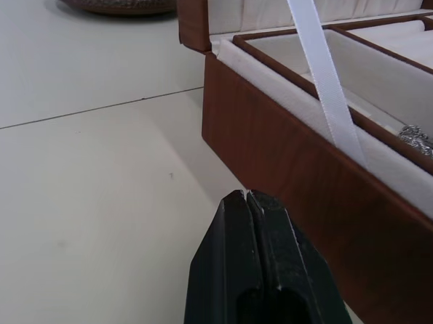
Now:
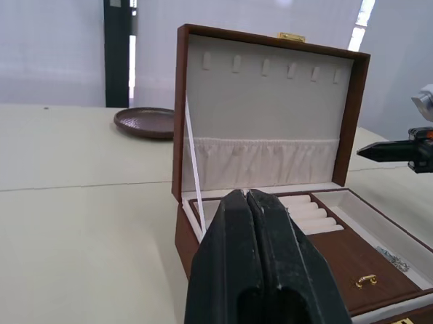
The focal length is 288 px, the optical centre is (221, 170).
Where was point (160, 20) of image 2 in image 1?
out of view
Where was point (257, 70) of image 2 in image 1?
out of view
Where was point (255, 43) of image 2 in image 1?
out of view
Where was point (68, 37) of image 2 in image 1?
out of view
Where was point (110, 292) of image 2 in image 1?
[120, 276]
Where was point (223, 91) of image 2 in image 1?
out of view
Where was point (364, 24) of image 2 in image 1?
out of view
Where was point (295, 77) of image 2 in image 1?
out of view
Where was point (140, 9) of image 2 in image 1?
out of view
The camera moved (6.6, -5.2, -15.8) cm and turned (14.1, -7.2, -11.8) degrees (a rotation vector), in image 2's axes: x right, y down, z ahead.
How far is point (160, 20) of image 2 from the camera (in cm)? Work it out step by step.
In image 1: out of view, so can't triangulate
Depth by eye ≈ 72.9 cm
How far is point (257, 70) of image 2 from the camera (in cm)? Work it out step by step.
In image 1: out of view, so can't triangulate
Depth by eye ≈ 31.4 cm
